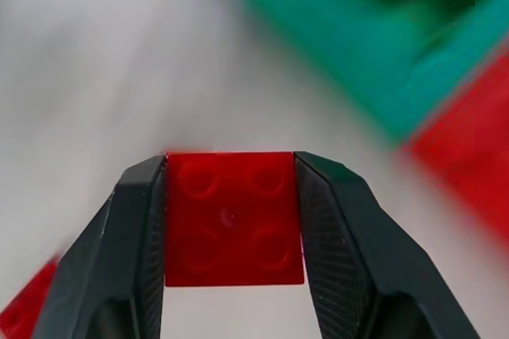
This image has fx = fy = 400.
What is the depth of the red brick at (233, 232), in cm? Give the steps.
True size ≈ 3.0 cm
Endpoints: (232, 152), (234, 285)
Size in the image = sqrt((234 - 232)^2 + (285 - 152)^2) = 133 px
Depth = focal length * true size / size in the image = 400 * 3.0 / 133 = 9.0 cm
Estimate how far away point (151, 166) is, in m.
0.088
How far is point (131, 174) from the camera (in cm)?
8.4
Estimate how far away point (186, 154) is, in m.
0.094
